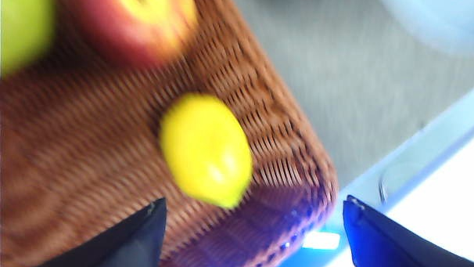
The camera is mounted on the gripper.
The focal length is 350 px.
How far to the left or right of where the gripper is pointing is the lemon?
left 1.3 inches
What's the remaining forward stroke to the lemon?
3.6 inches
